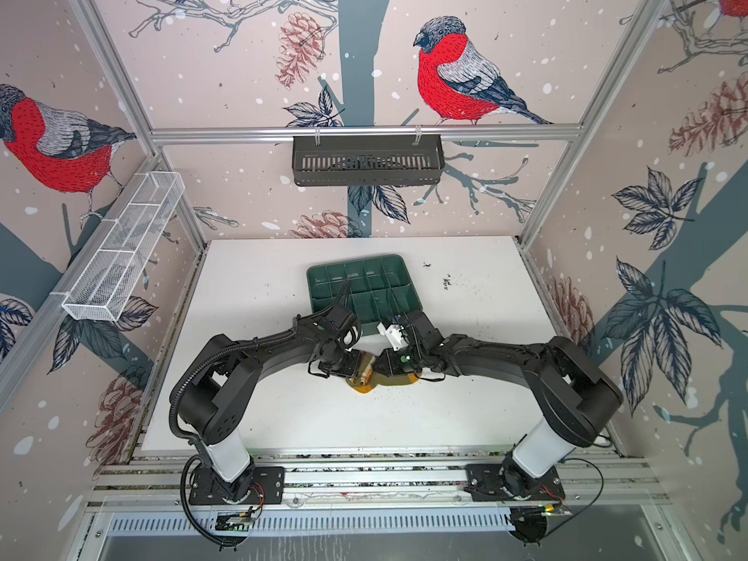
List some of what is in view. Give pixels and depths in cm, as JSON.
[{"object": "green compartment tray", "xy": [379, 287], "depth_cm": 110.4}, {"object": "horizontal aluminium frame bar", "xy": [521, 133], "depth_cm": 93.2}, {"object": "black hanging wire basket", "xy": [316, 161], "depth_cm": 95.2}]
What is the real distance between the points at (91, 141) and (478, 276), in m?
1.118
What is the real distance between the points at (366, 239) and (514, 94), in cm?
61.5
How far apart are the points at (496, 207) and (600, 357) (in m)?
0.545
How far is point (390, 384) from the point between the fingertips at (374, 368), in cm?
5.6
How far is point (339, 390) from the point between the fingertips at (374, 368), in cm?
10.6
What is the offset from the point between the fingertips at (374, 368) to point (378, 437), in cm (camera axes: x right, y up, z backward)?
0.4, -14.0, 8.1
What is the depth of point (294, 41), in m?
0.802
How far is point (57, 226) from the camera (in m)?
0.682
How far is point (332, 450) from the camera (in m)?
0.810
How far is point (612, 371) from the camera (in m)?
0.859
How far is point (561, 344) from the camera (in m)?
0.504
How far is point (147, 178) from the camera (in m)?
0.899
